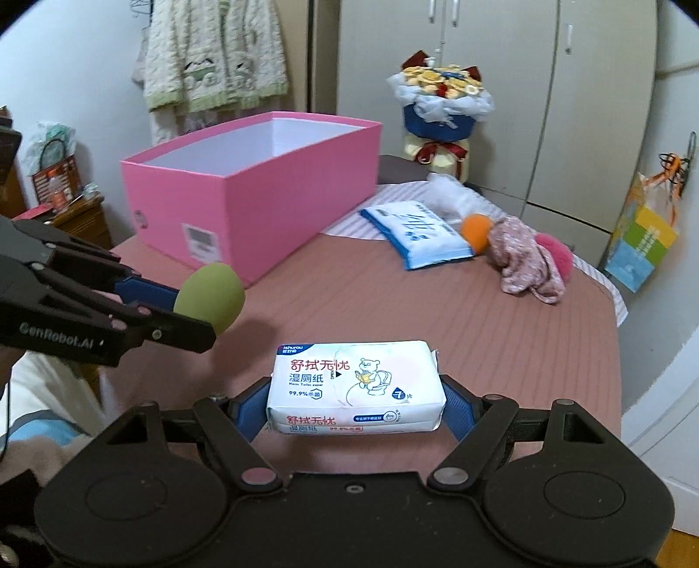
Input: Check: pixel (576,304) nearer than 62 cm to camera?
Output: yes
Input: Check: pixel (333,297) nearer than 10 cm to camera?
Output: no
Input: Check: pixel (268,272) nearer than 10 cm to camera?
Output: no
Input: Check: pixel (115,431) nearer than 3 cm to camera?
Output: no
